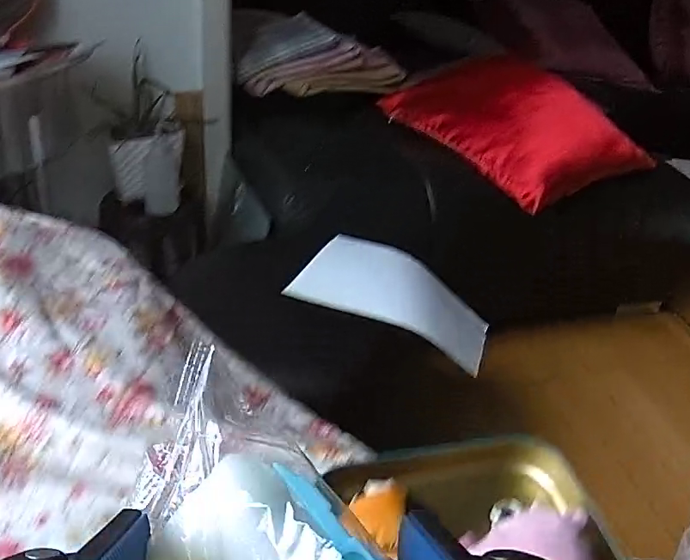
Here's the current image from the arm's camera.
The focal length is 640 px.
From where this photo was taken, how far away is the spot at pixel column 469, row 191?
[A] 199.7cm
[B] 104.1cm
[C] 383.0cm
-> B
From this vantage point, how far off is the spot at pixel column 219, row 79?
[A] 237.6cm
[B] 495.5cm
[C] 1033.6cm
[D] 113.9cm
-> D
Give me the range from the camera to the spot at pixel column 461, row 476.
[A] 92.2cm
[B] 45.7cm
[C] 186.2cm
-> B
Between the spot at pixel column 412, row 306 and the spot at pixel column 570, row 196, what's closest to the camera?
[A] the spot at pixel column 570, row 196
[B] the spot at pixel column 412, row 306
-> B
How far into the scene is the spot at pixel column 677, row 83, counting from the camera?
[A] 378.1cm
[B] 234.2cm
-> B
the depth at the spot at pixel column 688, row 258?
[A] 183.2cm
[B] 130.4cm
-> B
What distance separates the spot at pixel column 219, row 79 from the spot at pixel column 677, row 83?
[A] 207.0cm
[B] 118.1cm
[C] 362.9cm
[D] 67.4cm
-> A
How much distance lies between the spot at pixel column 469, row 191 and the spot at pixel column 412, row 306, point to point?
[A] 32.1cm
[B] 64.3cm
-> A
